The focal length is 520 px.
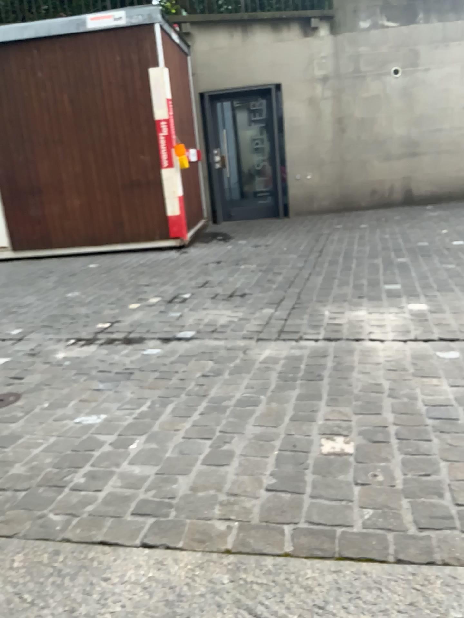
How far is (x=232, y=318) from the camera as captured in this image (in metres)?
3.25

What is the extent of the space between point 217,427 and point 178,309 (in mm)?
1873

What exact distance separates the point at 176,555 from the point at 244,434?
59 cm

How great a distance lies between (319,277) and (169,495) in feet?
9.53

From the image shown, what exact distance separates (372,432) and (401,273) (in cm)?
258

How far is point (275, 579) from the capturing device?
1067 mm

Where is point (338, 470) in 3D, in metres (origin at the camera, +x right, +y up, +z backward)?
(0.30, -0.47, -1.43)

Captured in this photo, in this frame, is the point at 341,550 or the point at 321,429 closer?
the point at 341,550

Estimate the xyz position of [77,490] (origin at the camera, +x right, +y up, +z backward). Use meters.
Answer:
(-0.43, -0.53, -1.45)

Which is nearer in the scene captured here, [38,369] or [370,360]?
[370,360]

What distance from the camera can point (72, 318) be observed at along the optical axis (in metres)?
3.54

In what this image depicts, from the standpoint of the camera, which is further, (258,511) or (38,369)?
(38,369)

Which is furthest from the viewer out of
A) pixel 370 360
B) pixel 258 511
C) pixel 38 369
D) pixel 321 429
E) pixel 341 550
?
pixel 38 369

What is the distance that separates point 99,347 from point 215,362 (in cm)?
75

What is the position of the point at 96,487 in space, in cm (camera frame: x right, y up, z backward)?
(-38, -52, -146)

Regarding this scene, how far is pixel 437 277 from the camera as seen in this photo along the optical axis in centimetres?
378

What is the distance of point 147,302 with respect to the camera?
3.84 m

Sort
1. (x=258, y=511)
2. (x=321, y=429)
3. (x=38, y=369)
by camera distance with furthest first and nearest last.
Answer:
(x=38, y=369), (x=321, y=429), (x=258, y=511)

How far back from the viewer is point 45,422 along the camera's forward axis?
1.92 m

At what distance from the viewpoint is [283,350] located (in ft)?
8.48

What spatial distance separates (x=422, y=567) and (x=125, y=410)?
4.00 feet

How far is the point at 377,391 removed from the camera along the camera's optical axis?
1.98 meters

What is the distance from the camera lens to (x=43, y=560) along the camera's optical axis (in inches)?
46.8
